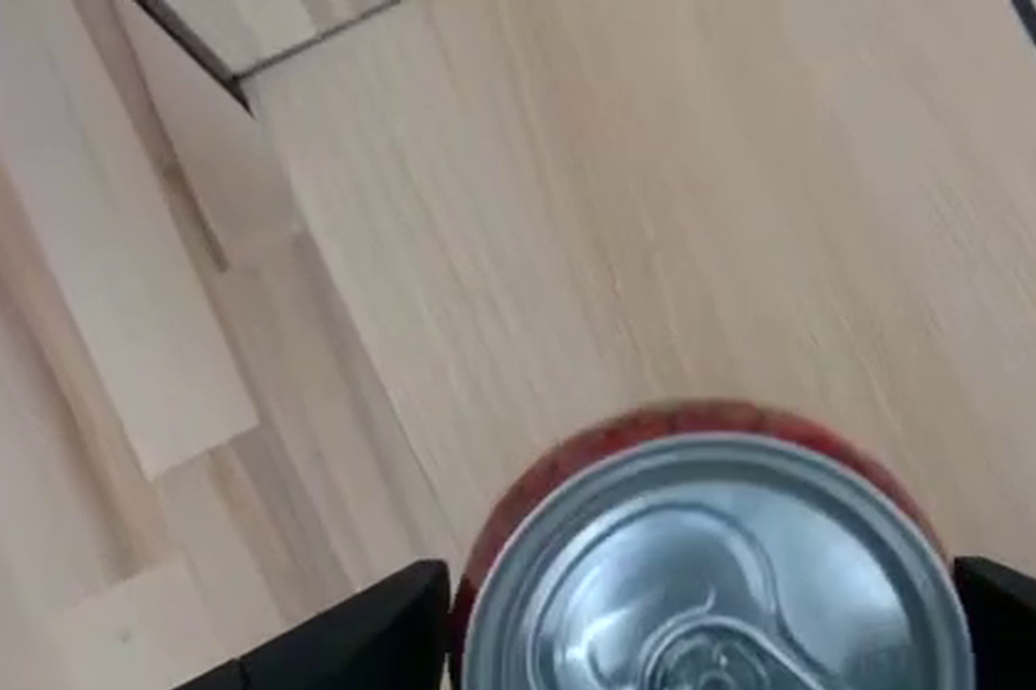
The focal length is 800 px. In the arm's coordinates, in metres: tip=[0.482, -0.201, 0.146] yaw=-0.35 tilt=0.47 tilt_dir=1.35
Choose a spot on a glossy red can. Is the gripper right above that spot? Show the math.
Glossy red can: pixel (698, 656)
Where the gripper would land: (707, 583)
Error right in the image ≈ -0.001 m
Error up in the image ≈ -0.006 m
Image right, in the arm's axes = (cos(yaw), sin(yaw)) = (cos(-0.35), sin(-0.35)) = (0.939, -0.343)
Image up, in the arm's axes = (-sin(yaw), cos(yaw)) = (0.343, 0.939)
Move = error right × image right + error up × image up = -0.001 × (0.939, -0.343) + (-0.006) × (0.343, 0.939) = (-0.003, -0.005) m
Goal = tip + move = (0.482, -0.201) + (-0.003, -0.005) = (0.479, -0.206) m
Length of the move = √((-0.003)² + (-0.005)²) = 0.006 m
Lined up (within 0.02 m)? 0.006 < 0.02, so yes
